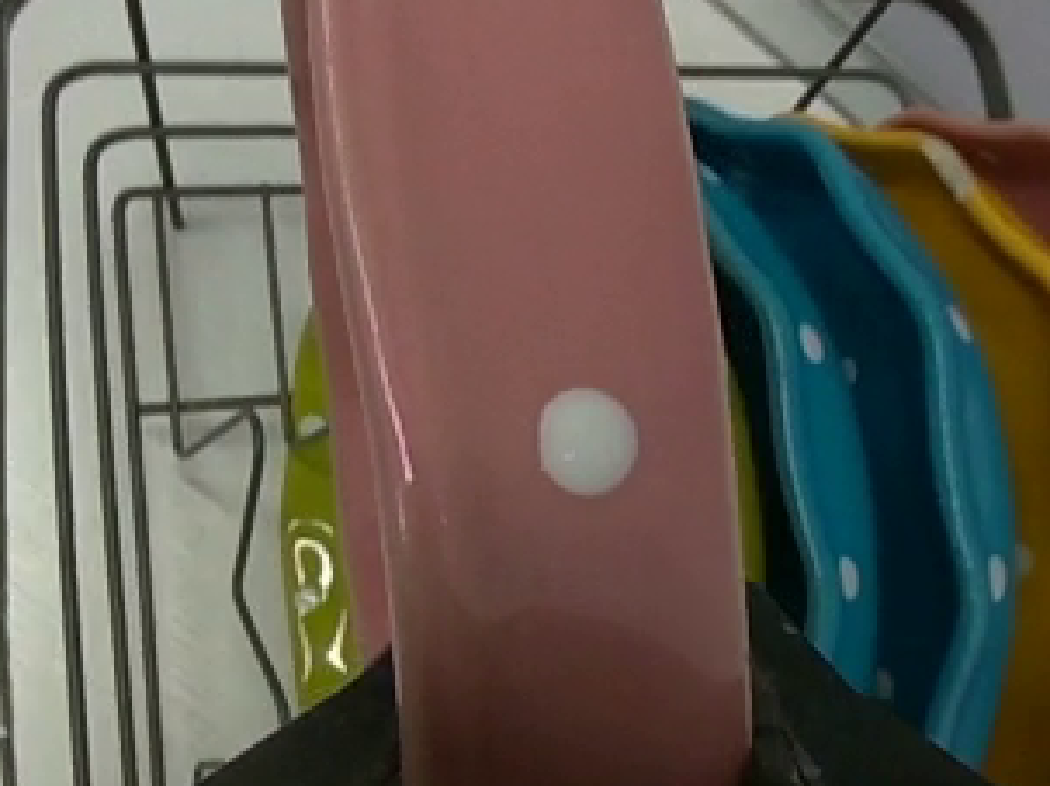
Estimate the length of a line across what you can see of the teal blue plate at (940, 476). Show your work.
Real size ~ 12.0 cm
Edges: (794, 123), (994, 713)
Apparent size = sqrt((994 - 794)**2 + (713 - 123)**2) = 623 px
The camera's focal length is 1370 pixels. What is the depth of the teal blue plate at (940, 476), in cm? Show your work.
Distance from the camera = focal length * real size / apparent size = 1370 * 12.0 / 623 = 26.4 cm
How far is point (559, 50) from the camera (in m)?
0.09
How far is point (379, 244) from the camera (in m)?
0.09
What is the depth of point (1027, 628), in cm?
26.5
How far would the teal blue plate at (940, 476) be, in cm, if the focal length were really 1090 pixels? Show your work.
Distance from the camera = focal length * real size / apparent size = 1090 * 12.0 / 623 = 21.0 cm
